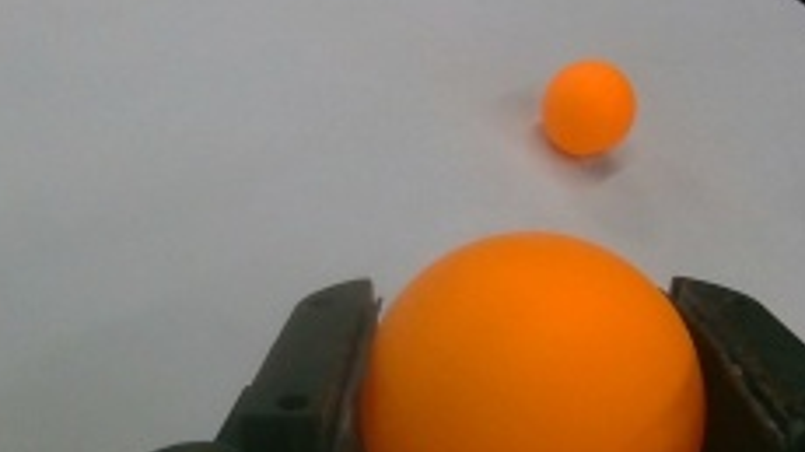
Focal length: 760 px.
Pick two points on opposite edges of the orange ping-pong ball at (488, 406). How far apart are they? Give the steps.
True size ≈ 3.6 cm
Edge pixels: (362, 406), (701, 406)
Apparent size = 701 - 362 = 339 px
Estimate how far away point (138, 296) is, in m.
0.228
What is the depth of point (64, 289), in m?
0.222
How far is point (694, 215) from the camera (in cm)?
33.8
